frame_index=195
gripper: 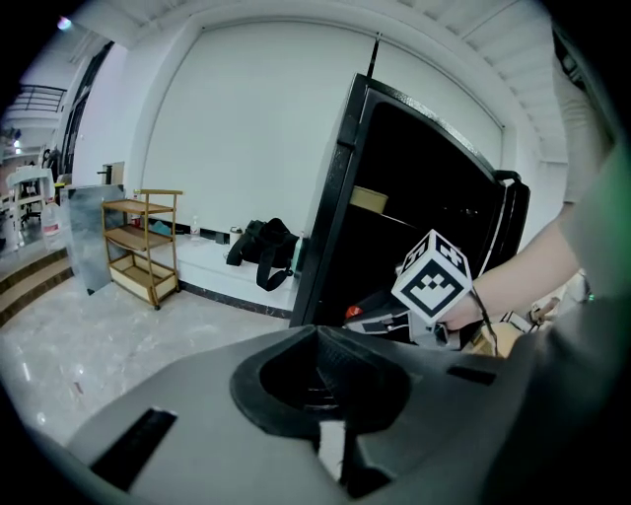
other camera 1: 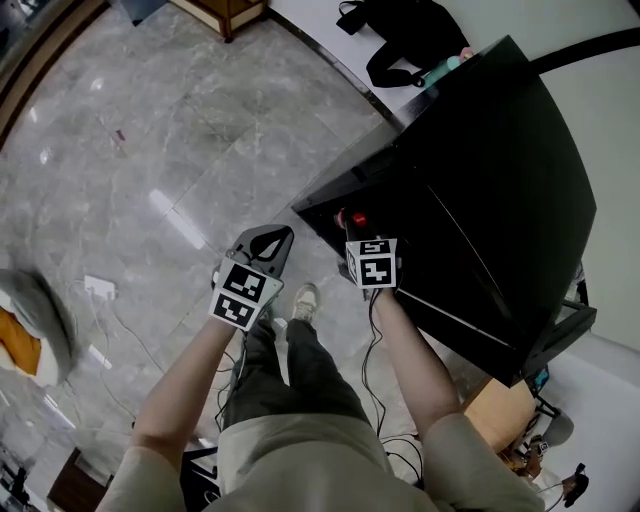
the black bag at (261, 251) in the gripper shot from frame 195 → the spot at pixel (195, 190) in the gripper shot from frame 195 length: 78.4 cm
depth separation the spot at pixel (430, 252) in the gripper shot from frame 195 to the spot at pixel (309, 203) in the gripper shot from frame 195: 91.7 cm
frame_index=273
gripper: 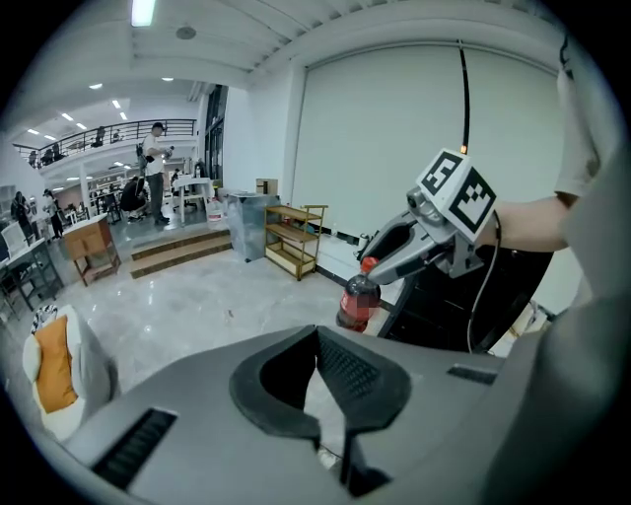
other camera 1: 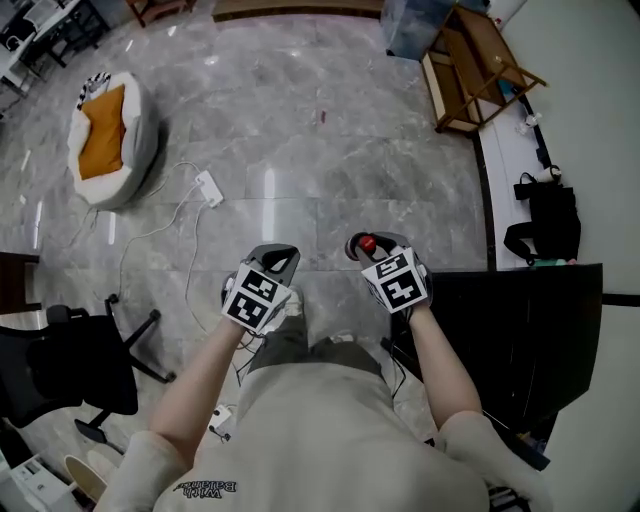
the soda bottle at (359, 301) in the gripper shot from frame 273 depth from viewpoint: 21.1 cm
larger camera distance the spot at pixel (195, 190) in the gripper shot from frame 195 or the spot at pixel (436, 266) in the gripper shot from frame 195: the spot at pixel (195, 190) in the gripper shot from frame 195
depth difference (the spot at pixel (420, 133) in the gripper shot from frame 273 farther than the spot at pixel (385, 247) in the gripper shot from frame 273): 65.2 cm
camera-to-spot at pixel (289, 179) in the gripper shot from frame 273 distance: 185.5 cm
